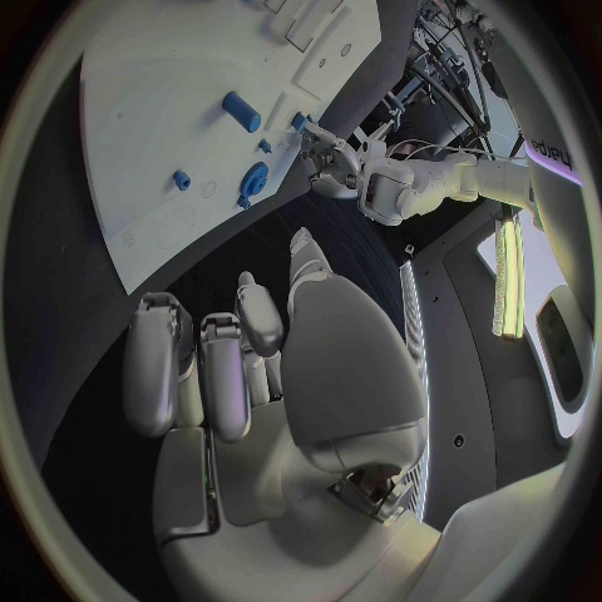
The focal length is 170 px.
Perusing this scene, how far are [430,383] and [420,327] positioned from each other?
0.559 meters

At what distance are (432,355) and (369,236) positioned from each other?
141.1 cm

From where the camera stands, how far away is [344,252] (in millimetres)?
1516

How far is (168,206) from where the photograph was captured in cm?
14.8

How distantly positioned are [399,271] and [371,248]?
2.773 ft

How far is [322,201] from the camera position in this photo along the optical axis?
1584 mm

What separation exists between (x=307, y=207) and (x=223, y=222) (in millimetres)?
1229

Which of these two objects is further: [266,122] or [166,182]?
[266,122]

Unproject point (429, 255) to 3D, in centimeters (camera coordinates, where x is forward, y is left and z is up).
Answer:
(200.8, -195.9, 53.8)

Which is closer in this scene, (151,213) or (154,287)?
(151,213)

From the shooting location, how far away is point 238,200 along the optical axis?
0.935 ft

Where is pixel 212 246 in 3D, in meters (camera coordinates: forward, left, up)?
(0.345, 0.189, 0.098)

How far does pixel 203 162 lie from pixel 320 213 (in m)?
1.487

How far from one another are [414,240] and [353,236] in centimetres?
133.4

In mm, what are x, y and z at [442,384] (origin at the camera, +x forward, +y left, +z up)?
(1002, -1175, -542)

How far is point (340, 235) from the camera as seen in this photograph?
158.7cm

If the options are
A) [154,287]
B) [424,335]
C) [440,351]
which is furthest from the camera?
[424,335]

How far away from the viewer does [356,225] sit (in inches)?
76.80

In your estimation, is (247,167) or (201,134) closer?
(201,134)

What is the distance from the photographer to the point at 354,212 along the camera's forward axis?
6.745 ft

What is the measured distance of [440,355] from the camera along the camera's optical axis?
1148 mm

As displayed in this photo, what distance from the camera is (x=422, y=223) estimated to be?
210.2 cm

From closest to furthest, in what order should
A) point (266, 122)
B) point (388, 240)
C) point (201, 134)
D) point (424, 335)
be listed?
point (201, 134) → point (266, 122) → point (424, 335) → point (388, 240)
